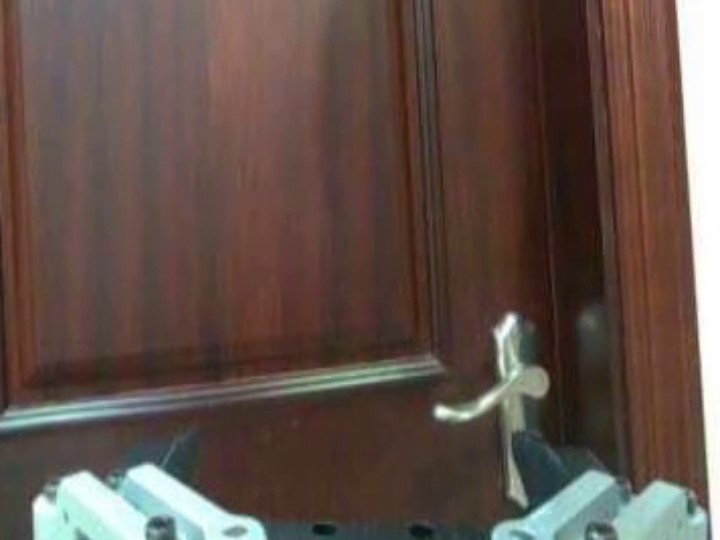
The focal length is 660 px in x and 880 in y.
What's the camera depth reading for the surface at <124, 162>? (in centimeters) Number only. 60
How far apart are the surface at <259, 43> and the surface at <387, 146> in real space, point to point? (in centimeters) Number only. 15
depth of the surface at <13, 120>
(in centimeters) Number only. 58
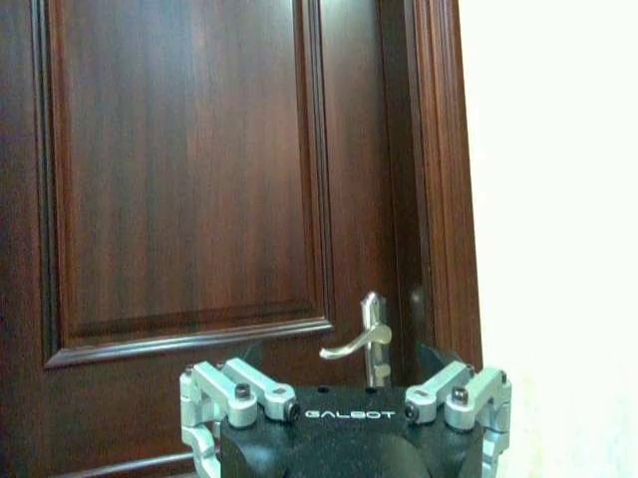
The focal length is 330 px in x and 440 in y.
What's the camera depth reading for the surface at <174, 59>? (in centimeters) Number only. 52
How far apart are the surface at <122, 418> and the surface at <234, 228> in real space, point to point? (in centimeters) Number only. 27
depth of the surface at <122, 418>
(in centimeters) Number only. 48
